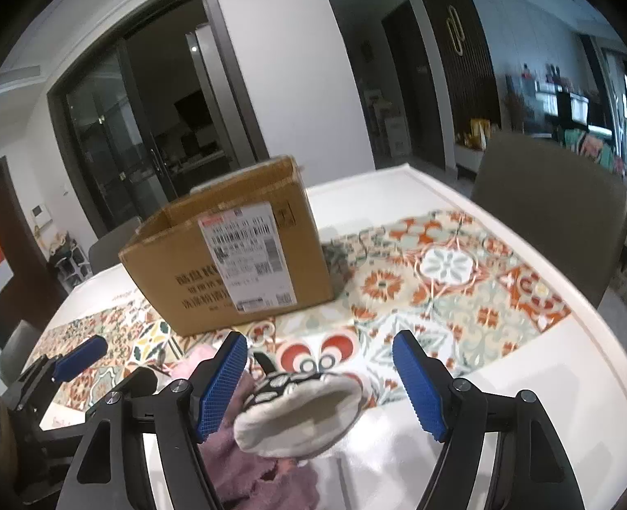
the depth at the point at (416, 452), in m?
0.132 meters
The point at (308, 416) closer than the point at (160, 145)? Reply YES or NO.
YES
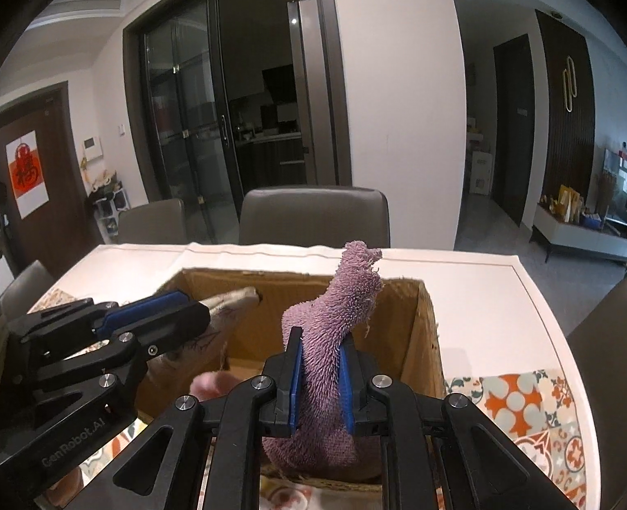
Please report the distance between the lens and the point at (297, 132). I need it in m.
2.993 meters
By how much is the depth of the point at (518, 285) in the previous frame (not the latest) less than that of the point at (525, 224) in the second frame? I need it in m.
1.607 meters
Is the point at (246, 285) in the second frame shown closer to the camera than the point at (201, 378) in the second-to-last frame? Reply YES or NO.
NO
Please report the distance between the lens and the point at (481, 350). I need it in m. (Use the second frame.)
0.262 meters
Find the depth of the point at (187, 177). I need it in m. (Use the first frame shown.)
3.161 meters
